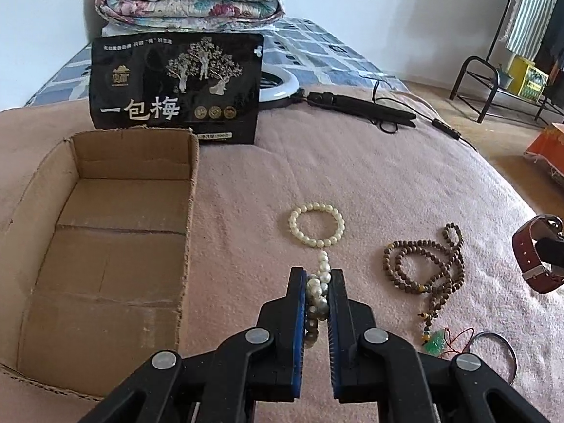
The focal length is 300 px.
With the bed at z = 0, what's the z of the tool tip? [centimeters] The tips are 11.6 cm up.
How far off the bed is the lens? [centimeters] It's 22.7 cm up.
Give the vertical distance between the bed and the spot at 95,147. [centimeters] It's 4.6 cm up.
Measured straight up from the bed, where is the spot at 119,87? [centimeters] Its height is 8.5 cm.
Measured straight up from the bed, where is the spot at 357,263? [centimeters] It's 0.0 cm up.
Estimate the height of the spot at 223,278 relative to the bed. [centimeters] Its height is 0.0 cm.
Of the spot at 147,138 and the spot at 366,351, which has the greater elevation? It's the spot at 366,351.
